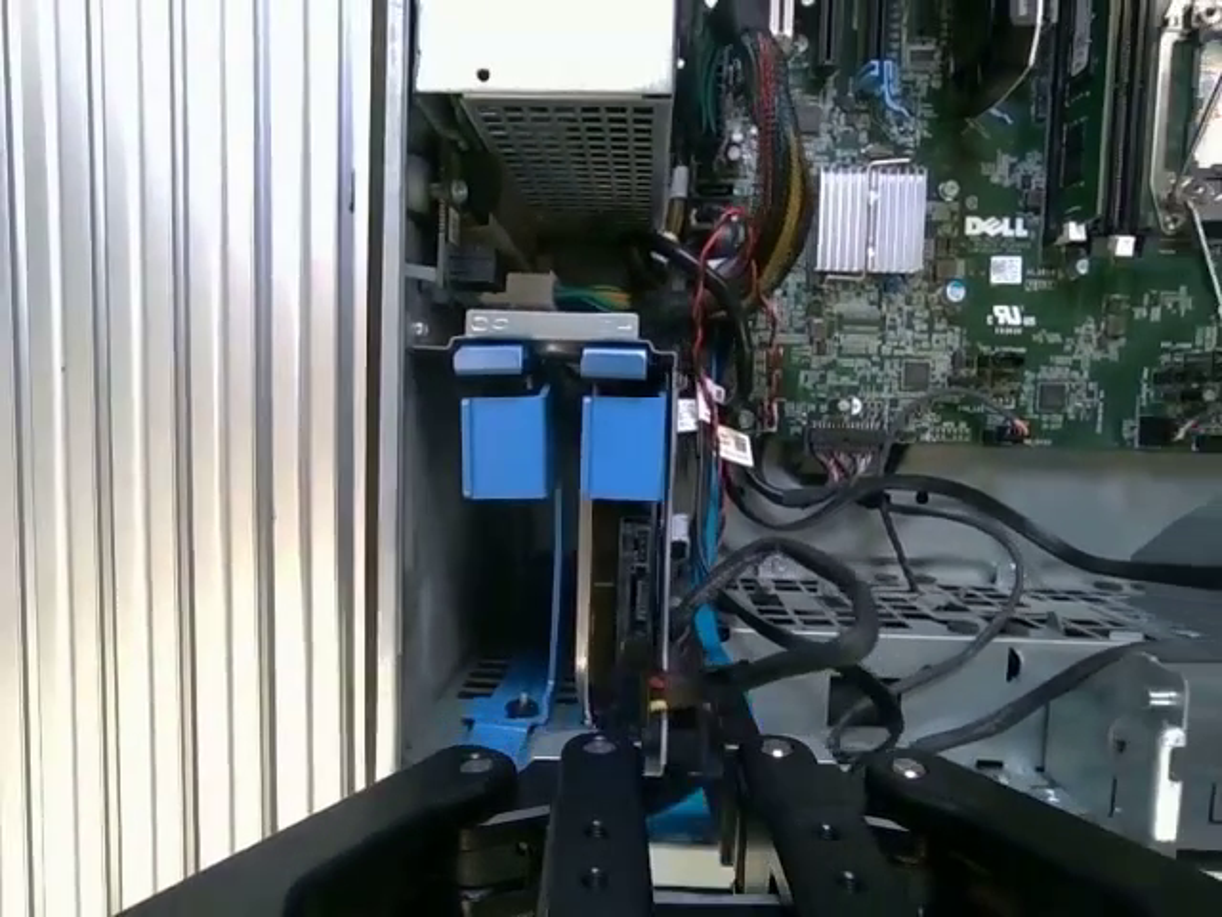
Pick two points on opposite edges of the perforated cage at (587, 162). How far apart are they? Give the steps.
Real span: about 4.9 cm
Edges: (503, 162), (667, 162)
Span in pixels = 667 - 503 = 164 px
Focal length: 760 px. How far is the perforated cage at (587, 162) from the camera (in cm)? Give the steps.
Distance from the camera = focal length * real span / span in pixels = 760 * 4.9 / 164 = 22.7 cm
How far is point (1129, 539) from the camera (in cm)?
33.4
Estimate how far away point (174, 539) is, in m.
0.359
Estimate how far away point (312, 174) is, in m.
0.351
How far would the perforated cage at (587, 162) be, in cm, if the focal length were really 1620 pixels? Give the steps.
Distance from the camera = focal length * real span / span in pixels = 1620 * 4.9 / 164 = 48.4 cm
